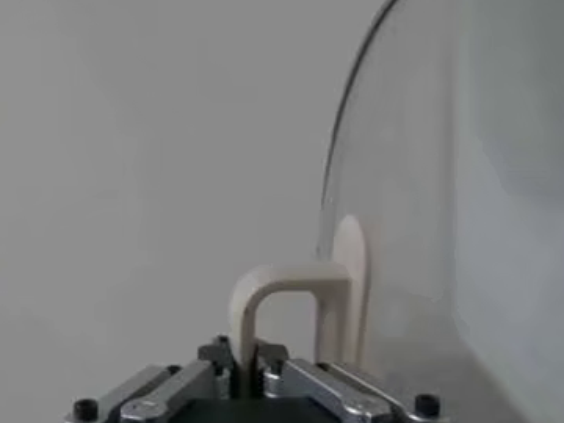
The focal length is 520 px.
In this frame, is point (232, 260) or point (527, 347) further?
point (232, 260)

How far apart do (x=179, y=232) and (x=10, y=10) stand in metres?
0.335

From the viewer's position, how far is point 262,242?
0.665 meters

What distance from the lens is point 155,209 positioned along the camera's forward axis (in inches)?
25.44

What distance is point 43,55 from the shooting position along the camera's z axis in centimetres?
59.2

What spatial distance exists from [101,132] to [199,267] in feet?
0.697

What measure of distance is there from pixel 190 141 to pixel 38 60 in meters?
0.208

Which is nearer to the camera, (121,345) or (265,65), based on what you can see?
(265,65)

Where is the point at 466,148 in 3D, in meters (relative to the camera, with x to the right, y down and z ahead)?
(0.197, -0.068, 0.592)

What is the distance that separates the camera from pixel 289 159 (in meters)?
0.642

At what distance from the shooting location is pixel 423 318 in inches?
27.71

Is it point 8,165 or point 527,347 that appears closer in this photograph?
point 527,347

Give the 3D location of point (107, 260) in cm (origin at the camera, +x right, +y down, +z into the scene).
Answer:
(-23.2, 6.5, 65.8)

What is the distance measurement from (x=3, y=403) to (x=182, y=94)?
516 mm

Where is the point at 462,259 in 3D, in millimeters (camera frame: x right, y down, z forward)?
(208, 56, 630)

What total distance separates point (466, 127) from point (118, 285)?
463 mm

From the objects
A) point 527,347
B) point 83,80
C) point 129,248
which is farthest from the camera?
point 129,248

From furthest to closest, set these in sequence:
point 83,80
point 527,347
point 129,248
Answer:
point 129,248, point 83,80, point 527,347

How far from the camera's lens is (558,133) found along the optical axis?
1.391 ft

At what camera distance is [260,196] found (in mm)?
651

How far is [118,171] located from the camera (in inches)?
24.86

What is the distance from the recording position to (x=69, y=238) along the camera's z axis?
0.647 m

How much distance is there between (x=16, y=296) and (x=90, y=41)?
353 millimetres
